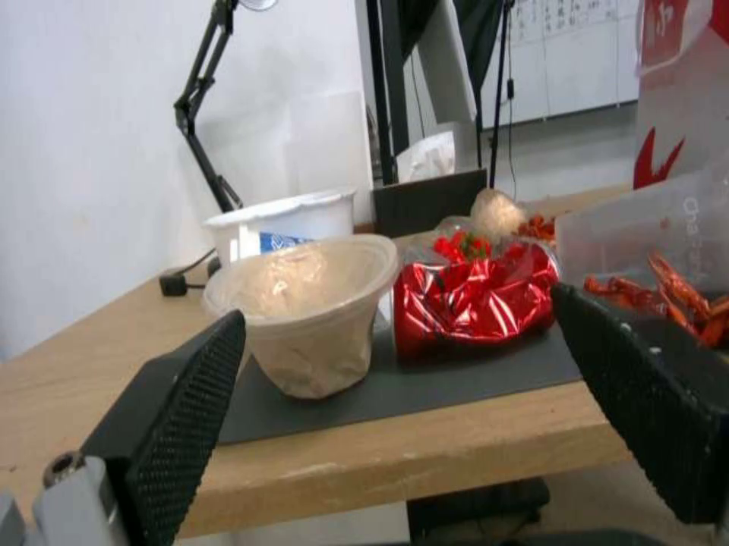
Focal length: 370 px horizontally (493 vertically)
Between the spot at pixel (329, 87) and the spot at pixel (655, 514), the one that comes first in depth is the spot at pixel (329, 87).
Of the spot at pixel (391, 228) and the spot at pixel (480, 277), nearest the camera position is the spot at pixel (480, 277).
From the viewpoint of this photo, the spot at pixel (643, 239) is 29 centimeters away.
The spot at pixel (268, 349) has a depth from the camera of 22 centimeters.
In this image, the depth of the spot at pixel (377, 100) is roughly 112 centimeters.
